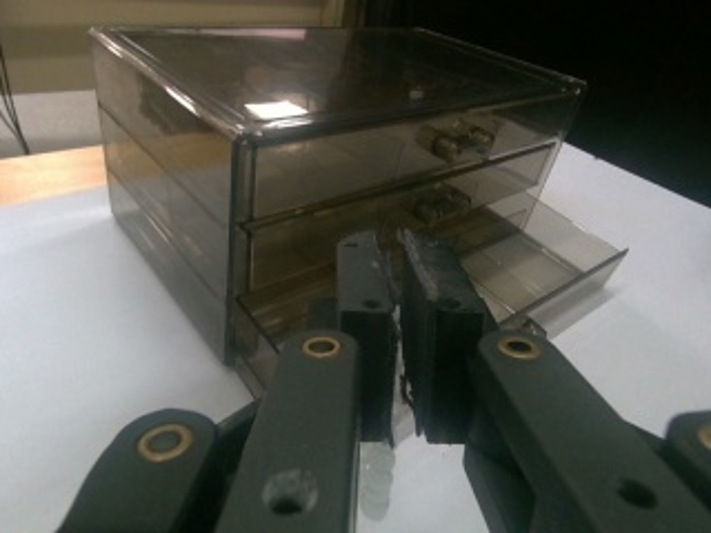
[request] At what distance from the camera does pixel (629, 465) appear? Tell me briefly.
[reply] Looking through the camera, pixel (629, 465) is about 5 centimeters away.
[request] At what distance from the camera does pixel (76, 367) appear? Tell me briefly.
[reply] Looking through the camera, pixel (76, 367) is about 19 centimeters away.
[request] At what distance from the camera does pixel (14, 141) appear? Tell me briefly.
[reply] Looking through the camera, pixel (14, 141) is about 144 centimeters away.
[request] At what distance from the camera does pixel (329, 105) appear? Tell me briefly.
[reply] Looking through the camera, pixel (329, 105) is about 18 centimeters away.
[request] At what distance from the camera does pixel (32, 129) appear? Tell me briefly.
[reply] Looking through the camera, pixel (32, 129) is about 152 centimeters away.
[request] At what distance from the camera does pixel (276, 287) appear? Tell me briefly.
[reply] Looking through the camera, pixel (276, 287) is about 20 centimeters away.
